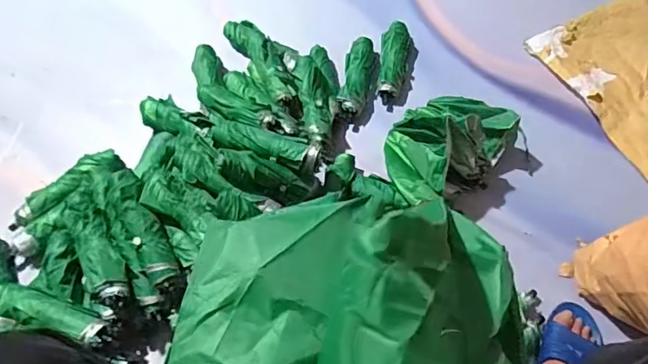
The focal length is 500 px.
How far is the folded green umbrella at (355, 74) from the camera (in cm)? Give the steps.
Opposite edges: (369, 38), (350, 121)
True size ≈ 19.2 cm
Apparent size = √((369 − 350)² + (121 − 38)²) = 85 px
Distance = focal length × true size / apparent size = 500 × 19.2 / 85 = 112.9 cm
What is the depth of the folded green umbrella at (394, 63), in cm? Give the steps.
Opposite edges: (399, 20), (392, 105)
True size ≈ 19.4 cm
Apparent size = √((399 − 392)² + (105 − 20)²) = 85 px
Distance = focal length × true size / apparent size = 500 × 19.4 / 85 = 114.1 cm
